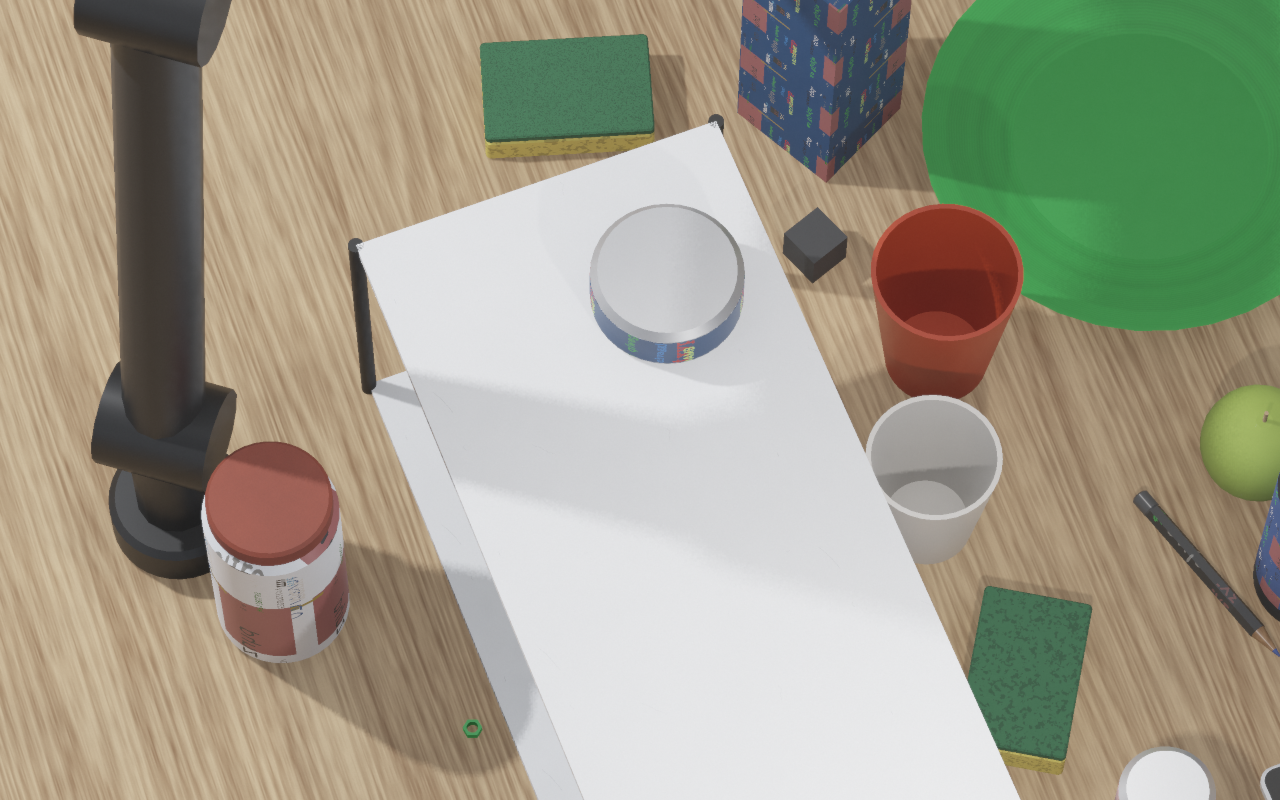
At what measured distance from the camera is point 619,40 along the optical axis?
3.226 m

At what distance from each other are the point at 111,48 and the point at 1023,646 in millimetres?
671

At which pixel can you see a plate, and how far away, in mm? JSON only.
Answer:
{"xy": [1118, 151], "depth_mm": 3223}

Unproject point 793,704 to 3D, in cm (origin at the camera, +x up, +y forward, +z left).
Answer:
(-16.3, 287.5, -8.2)

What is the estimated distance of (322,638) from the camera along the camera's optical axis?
10.064ft

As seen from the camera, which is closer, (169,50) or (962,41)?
(169,50)

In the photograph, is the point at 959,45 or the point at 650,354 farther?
the point at 959,45

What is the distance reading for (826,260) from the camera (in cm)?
317.6

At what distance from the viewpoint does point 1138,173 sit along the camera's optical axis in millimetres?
3216

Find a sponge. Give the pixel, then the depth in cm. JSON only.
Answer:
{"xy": [566, 96], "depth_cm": 321.0}

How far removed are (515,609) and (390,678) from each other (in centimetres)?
20.5

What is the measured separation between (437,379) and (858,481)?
0.238 meters

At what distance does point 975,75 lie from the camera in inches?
127.26

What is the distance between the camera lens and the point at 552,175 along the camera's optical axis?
3218 millimetres

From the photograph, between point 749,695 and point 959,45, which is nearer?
point 749,695

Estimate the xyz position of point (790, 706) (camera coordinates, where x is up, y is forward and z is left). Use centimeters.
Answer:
(-16.4, 287.4, -8.0)

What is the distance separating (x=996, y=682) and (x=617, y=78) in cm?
44.5

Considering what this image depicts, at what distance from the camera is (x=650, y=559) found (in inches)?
114.56

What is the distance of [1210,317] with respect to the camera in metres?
3.157
